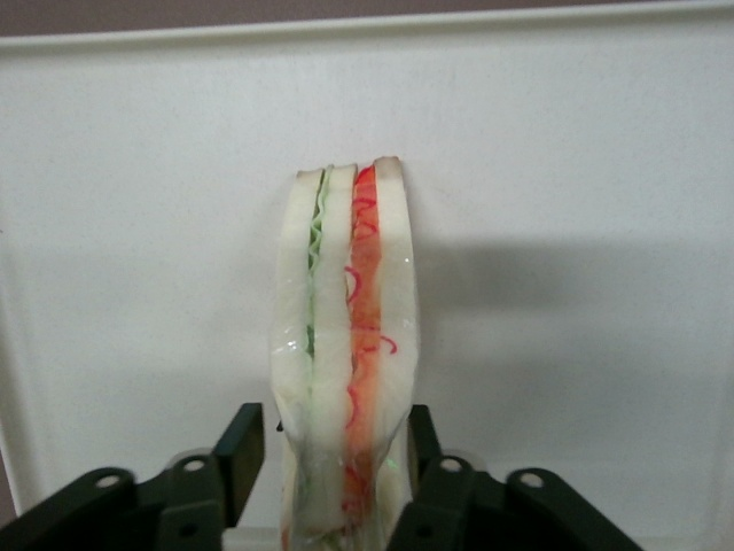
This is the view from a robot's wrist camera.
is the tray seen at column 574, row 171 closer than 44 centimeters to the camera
Yes.

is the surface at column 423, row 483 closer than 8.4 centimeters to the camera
No.

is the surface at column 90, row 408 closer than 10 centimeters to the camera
No.

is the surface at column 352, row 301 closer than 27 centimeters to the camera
Yes.

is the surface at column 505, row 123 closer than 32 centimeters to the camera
Yes.

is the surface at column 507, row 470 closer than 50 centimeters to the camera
Yes.

